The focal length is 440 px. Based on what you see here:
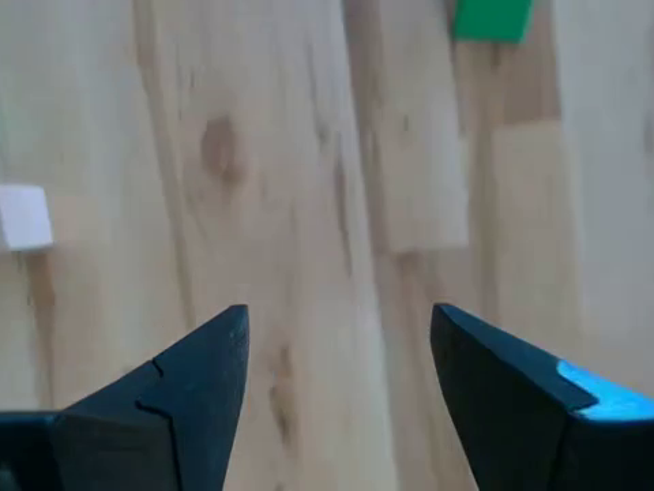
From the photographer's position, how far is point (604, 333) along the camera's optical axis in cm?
20.2

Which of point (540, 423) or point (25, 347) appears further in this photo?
point (25, 347)

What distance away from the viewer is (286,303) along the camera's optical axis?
21.1 centimetres

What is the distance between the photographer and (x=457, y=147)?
20.1cm

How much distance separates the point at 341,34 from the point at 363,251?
0.324 ft

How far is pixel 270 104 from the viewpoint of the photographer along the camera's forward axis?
0.205m

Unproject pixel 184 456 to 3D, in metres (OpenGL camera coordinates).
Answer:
(-0.021, -0.031, -0.063)

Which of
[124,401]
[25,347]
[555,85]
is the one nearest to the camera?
[124,401]

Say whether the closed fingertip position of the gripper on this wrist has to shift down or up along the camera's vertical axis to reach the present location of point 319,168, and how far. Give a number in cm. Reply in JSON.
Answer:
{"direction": "up", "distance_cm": 5.4}

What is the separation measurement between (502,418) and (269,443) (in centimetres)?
16.7

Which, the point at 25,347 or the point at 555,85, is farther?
the point at 25,347

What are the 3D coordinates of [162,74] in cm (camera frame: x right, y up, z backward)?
(-7.9, 8.2, -20.7)

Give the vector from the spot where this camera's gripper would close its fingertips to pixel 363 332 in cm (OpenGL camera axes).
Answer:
(1.2, -2.2, -10.0)

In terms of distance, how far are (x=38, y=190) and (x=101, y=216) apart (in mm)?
34

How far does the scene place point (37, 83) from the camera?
21.1 cm

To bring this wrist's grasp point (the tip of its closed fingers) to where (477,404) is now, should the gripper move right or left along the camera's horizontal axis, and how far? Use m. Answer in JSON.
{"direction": "right", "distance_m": 0.024}

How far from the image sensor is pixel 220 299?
21.3cm

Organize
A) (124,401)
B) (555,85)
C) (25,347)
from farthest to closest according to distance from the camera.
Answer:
(25,347), (555,85), (124,401)

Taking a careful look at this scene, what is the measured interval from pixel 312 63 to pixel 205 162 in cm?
6.8

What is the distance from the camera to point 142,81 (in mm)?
208

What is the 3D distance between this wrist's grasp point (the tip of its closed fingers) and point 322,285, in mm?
100

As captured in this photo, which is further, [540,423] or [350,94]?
[350,94]

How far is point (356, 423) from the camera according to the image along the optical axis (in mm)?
213

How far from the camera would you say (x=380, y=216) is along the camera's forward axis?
205 millimetres

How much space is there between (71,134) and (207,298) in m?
0.106

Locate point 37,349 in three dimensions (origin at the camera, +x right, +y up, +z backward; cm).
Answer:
(-15.2, -5.5, -22.2)

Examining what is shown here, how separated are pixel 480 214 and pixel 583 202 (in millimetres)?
44
